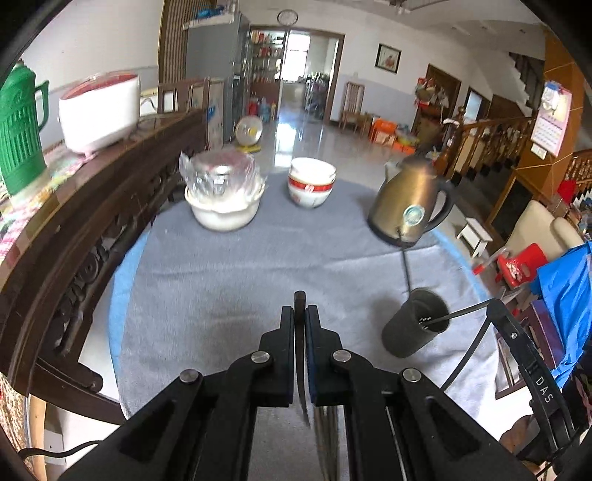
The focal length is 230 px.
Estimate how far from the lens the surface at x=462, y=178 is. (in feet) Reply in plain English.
It's about 7.8 ft away.
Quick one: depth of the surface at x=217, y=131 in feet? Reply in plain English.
Looks like 6.8 ft.
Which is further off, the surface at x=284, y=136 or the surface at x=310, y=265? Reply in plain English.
The surface at x=284, y=136, by depth.
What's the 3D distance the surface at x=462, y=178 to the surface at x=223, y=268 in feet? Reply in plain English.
I'd say 10.9 ft.
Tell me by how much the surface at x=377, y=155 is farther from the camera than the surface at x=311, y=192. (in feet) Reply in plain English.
Looks like 8.3 ft.
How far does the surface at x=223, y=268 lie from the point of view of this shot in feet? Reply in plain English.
Around 1.4 ft.
